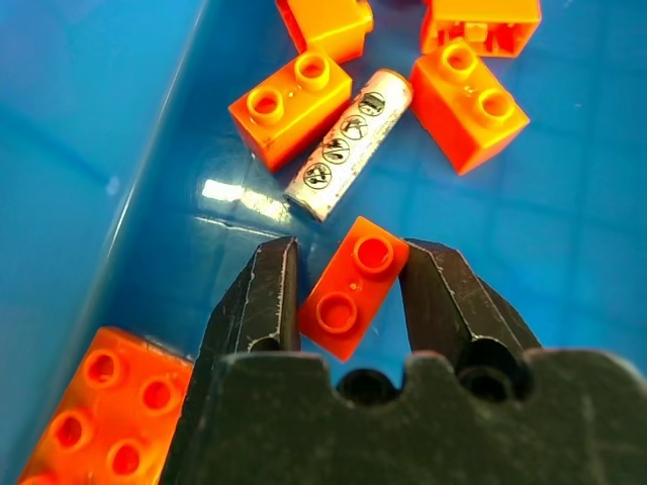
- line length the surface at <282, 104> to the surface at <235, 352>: 70 millimetres
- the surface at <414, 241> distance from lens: 113 millimetres
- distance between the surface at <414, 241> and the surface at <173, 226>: 72 millimetres
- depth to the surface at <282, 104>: 108 millimetres
